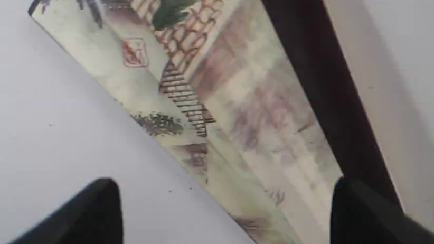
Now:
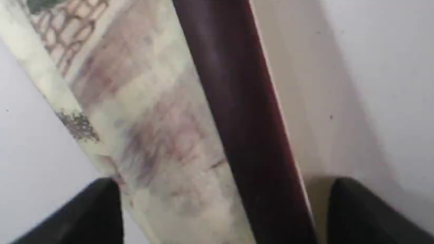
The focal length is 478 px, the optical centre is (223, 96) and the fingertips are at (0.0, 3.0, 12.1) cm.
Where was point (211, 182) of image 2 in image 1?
[299, 141]
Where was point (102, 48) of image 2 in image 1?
[213, 52]
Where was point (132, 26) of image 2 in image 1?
[233, 36]
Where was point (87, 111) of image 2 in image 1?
[202, 98]
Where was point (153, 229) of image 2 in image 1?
[260, 179]
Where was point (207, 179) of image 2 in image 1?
[296, 139]
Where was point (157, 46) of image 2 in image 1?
[251, 49]
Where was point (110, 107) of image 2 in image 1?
[221, 94]
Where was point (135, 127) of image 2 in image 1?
[241, 107]
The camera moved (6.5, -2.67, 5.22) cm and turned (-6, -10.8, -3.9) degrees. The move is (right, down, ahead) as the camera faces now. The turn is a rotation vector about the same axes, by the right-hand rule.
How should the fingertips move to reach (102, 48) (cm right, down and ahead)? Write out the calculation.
Same point in image 1: (213, 52)
Lens distortion: small
Without the rotation = (213, 52) rotated by (6, 10.8, 3.9) degrees = (309, 2)
Shift in x = 309 - 102 = 207 px
Pixels from centre = 309 - 223 = 86 px
Depth = (focal length * move right - pixels from centre * move ahead) / shift = (478 * 6.5 - 86 * 5.22) / 207 = (3107 - 448.92) / 207 = 2658.08 / 207 = 12.8 cm
Right of the camera = (x - centre x) * depth / focal length = (102 - 223) * 12.8 / 478 = -3.2 cm
Down from the camera = (y - centre y) * depth / focal length = (48 - 96) * 12.8 / 478 = -1.3 cm
Offset = (right, down, depth) - fingertips = (-3.2, -1.3, 12.8) - (0.0, 3.0, 12.1) = (-3.2, -4.3, 0.7) cm
Between the fingers? no
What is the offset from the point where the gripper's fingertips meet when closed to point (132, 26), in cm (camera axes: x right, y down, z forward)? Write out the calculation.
Same point in image 1: (233, 36)
Lens distortion: small
Without the rotation = (233, 36) rotated by (6, 10.8, 3.9) degrees = (332, -14)
Shift in x = 332 - 132 = 200 px
Pixels from centre = 332 - 223 = 109 px
Depth = (focal length * move right - pixels from centre * move ahead) / shift = (478 * 6.5 - 109 * 5.22) / 200 = (3107 - 568.98) / 200 = 2538.02 / 200 = 12.7 cm
Right of the camera = (x - centre x) * depth / focal length = (132 - 223) * 12.7 / 478 = -2.4 cm
Down from the camera = (y - centre y) * depth / focal length = (26 - 96) * 12.7 / 478 = -1.9 cm
Offset = (right, down, depth) - fingertips = (-2.4, -1.9, 12.7) - (0.0, 3.0, 12.1) = (-2.4, -4.9, 0.6) cm
Between the fingers? no
